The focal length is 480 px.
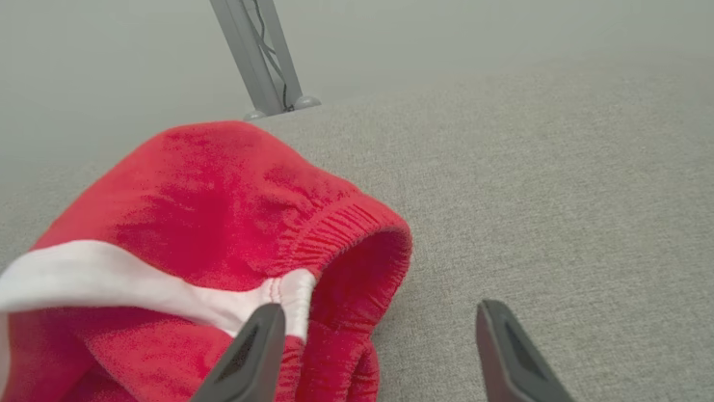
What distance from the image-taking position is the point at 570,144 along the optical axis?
0.276m

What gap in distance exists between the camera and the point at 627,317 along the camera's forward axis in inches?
7.01

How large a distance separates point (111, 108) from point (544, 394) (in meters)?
0.735

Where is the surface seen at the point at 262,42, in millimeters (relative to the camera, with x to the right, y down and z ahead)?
(-124, -204, 667)

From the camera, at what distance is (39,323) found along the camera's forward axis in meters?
0.123

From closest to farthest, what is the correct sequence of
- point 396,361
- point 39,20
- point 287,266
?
point 287,266 → point 396,361 → point 39,20

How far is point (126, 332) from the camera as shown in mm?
127

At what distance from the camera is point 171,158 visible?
147mm

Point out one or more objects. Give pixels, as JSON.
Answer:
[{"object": "elastic waistband", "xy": [347, 246]}]

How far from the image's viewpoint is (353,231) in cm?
14.6

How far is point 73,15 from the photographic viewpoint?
24.44 inches

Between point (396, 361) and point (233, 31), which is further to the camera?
point (233, 31)

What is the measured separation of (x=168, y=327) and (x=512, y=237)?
0.157m

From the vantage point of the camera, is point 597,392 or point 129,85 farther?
point 129,85

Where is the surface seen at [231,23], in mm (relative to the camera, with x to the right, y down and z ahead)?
(-157, -220, 643)

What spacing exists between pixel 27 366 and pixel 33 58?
2.139ft

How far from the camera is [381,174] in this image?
28.6 centimetres

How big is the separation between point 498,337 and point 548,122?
0.786ft
